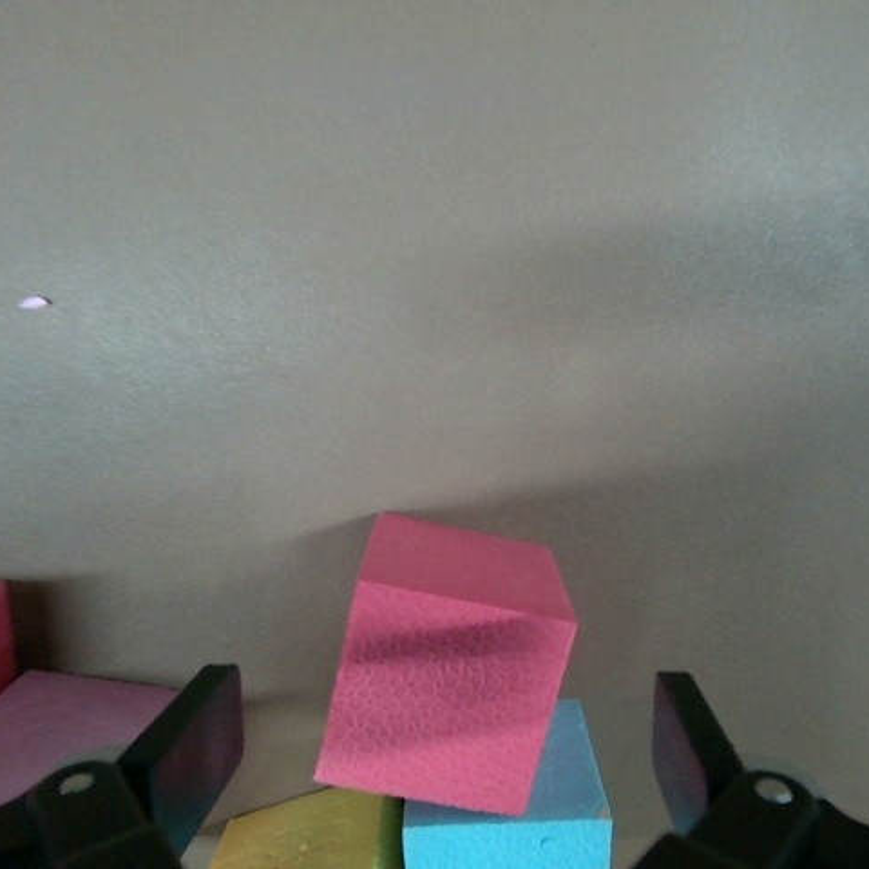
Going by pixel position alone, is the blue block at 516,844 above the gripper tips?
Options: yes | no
no
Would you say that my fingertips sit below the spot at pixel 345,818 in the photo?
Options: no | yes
no
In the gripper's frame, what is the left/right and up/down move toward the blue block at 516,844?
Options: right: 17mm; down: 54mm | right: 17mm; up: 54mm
right: 17mm; down: 54mm
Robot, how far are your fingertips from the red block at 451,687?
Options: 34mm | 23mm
23mm
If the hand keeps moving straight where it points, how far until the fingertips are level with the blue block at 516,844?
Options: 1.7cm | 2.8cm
2.8cm
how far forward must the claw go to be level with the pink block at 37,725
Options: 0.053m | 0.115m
0.053m
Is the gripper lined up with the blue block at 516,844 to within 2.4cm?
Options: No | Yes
No
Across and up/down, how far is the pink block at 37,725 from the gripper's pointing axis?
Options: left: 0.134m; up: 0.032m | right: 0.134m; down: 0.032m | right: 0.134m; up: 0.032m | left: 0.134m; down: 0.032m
left: 0.134m; down: 0.032m
